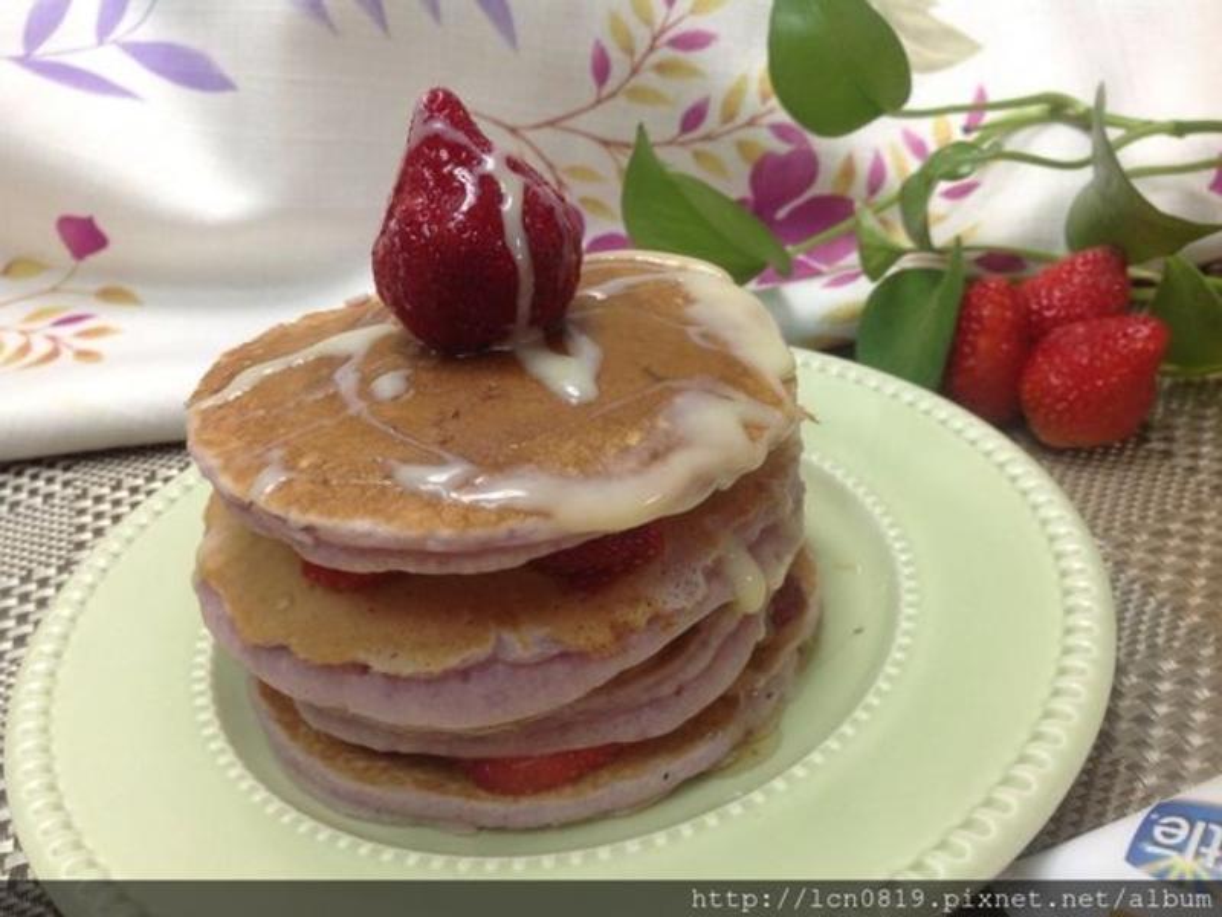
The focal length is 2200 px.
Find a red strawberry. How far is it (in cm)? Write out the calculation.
Location: (471, 236)
Opposite edges: (428, 92), (501, 340)
Apparent span = √((501 − 428)² + (340 − 92)²) = 259 px
Real span ≈ 4.6 cm
Distance = focal length × real span / apparent span = 2200 × 4.6 / 259 = 39.1 cm
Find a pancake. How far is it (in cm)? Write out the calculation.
Location: (495, 422)
Opposite edges: (202, 468), (788, 376)
Apparent span = √((788 − 202)² + (468 − 376)²) = 593 px
Real span ≈ 10.3 cm
Distance = focal length × real span / apparent span = 2200 × 10.3 / 593 = 38.2 cm
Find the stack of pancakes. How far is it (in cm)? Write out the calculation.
Location: (491, 532)
Opposite edges: (202, 601), (798, 495)
Apparent span = √((798 − 202)² + (601 − 495)²) = 605 px
Real span ≈ 10.6 cm
Distance = focal length × real span / apparent span = 2200 × 10.6 / 605 = 38.5 cm
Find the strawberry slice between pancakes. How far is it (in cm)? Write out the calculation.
Location: (535, 769)
Opposite edges: (468, 777), (619, 754)
Apparent span = √((619 − 468)² + (777 − 754)²) = 153 px
Real span ≈ 2.7 cm
Distance = focal length × real span / apparent span = 2200 × 2.7 / 153 = 38.8 cm
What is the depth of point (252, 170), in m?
0.589
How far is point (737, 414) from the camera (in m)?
0.383
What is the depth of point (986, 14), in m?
0.588
